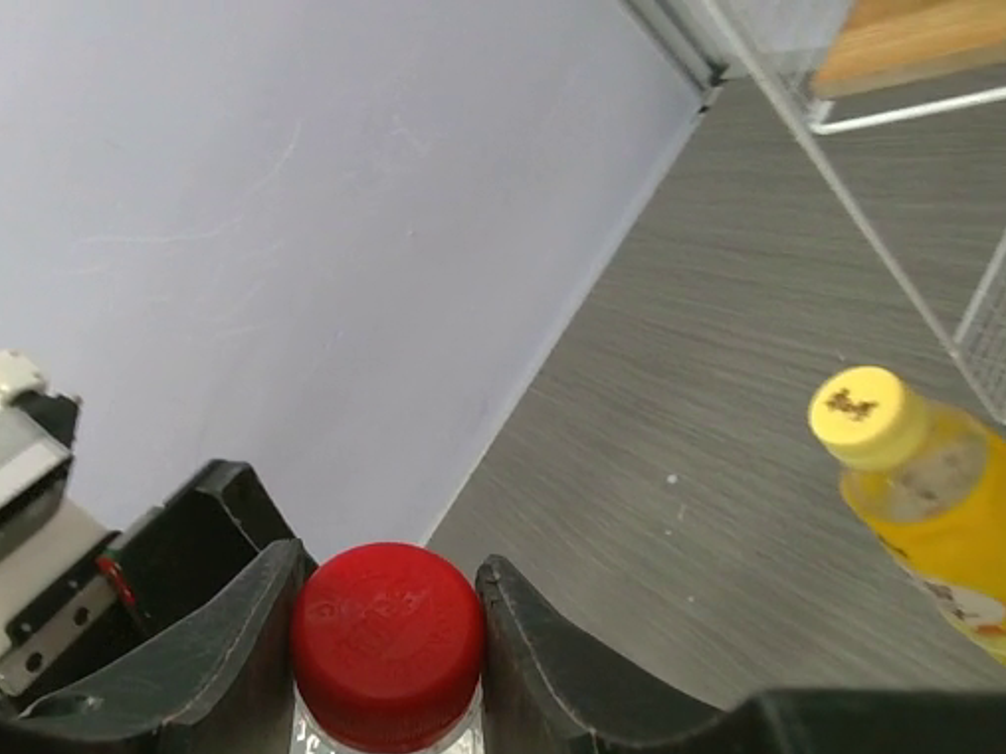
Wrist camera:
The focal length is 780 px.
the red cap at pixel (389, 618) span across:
3 centimetres
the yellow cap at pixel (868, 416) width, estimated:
3 centimetres
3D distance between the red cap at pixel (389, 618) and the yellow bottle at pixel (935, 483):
22 centimetres
